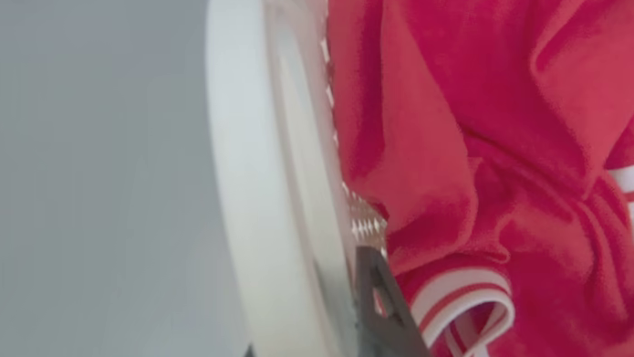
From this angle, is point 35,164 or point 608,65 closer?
point 608,65

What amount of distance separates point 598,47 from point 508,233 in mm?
56

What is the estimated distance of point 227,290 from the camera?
0.22 m

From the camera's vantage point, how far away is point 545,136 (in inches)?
4.85

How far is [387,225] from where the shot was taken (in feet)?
0.40

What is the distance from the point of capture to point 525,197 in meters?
0.12

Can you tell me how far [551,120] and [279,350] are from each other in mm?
102

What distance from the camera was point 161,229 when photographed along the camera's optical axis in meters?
0.23

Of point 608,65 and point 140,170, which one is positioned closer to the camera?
point 608,65

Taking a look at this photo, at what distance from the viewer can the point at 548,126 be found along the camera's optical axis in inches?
4.81

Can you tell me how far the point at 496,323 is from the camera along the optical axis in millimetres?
124

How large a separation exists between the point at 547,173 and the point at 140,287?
19.6 cm

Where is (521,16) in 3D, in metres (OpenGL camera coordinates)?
(0.056, 0.044, -0.119)

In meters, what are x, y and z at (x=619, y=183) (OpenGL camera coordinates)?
(0.096, -0.001, -0.135)

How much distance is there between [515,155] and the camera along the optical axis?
0.428ft

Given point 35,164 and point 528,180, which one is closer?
point 528,180

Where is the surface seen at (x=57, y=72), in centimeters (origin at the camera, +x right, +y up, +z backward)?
(-13.4, 5.5, -23.8)

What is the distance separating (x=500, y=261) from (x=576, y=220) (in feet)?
0.08

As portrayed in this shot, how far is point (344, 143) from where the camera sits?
0.12m

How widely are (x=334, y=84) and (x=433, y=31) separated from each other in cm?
3.0
